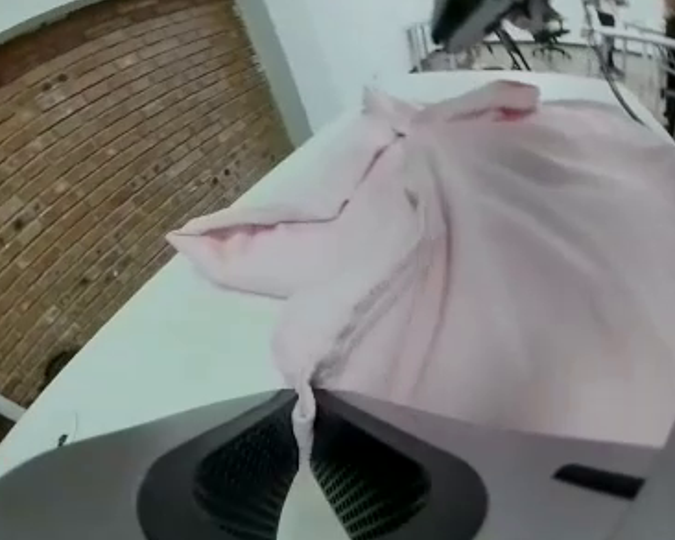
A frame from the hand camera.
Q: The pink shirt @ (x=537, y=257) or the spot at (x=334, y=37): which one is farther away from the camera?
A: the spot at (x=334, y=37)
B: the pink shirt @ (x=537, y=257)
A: A
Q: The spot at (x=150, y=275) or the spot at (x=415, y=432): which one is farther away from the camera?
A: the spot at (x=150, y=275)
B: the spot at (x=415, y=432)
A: A
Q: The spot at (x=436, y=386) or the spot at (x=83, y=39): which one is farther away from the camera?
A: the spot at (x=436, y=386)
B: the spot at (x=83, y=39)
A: B
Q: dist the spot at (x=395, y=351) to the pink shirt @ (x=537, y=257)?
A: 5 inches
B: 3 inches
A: A
